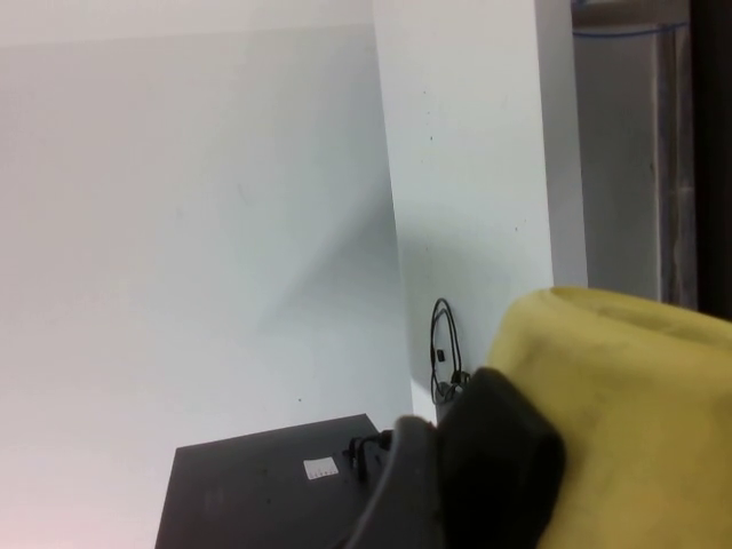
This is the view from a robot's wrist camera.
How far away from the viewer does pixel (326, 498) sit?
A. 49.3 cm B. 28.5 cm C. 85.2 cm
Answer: C
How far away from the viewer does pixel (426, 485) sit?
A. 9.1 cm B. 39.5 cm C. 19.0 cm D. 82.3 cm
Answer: A
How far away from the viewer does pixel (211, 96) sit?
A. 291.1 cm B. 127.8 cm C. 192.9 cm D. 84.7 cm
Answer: B
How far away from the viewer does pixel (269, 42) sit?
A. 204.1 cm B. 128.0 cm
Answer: B
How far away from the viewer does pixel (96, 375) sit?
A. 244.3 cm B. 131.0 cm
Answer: B
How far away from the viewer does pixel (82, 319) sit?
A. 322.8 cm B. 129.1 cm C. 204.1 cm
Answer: B
